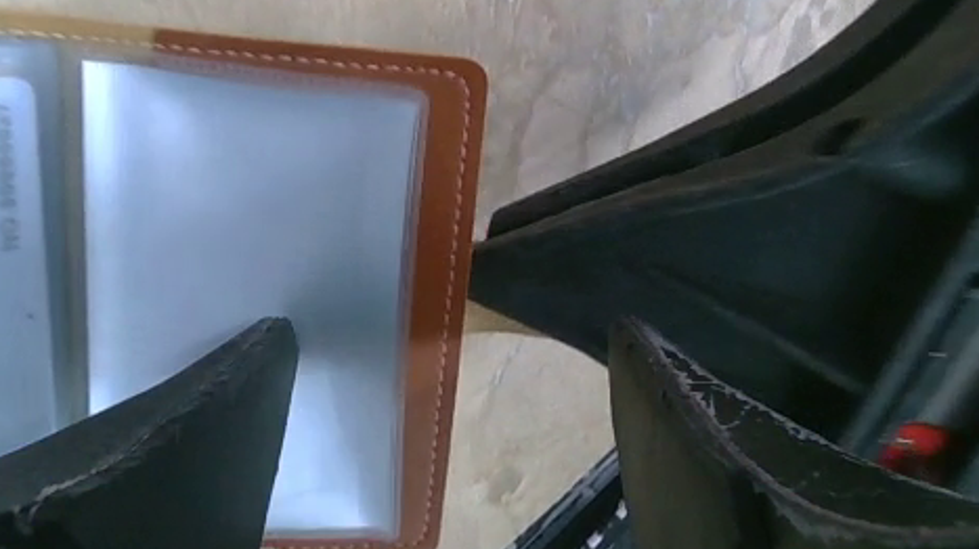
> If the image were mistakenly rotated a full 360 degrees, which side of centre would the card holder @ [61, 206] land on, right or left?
left
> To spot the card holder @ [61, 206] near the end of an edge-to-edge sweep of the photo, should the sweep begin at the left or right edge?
right
